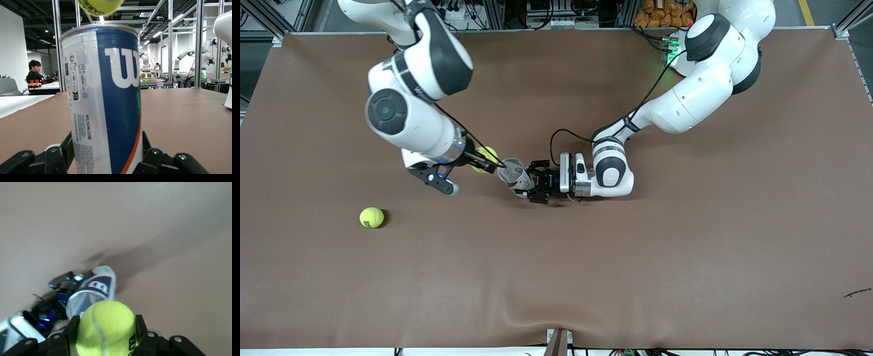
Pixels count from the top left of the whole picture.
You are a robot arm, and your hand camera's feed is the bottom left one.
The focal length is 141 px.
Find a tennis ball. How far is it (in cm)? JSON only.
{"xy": [106, 328], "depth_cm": 11.7}
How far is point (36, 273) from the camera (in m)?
0.447
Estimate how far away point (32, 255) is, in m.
0.427
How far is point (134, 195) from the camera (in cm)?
35.8
